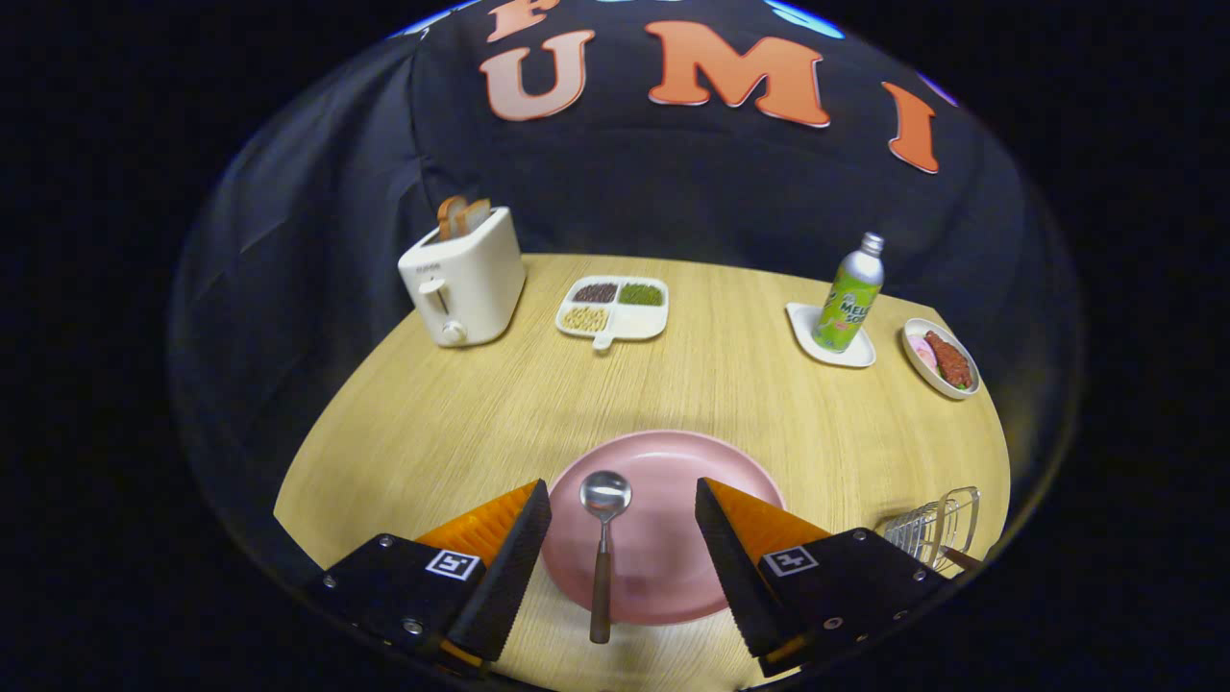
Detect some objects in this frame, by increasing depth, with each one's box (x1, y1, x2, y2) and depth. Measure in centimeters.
1. pink plate: [542, 431, 783, 625], 19.6 cm
2. metal spoon: [579, 471, 632, 644], 24.4 cm
3. green bottle: [813, 233, 884, 353], 30.0 cm
4. bread slice: [437, 195, 467, 241], 34.2 cm
5. white toaster: [398, 207, 526, 347], 34.4 cm
6. white divided dish: [555, 275, 669, 351], 43.8 cm
7. white divided dish: [786, 303, 876, 368], 45.6 cm

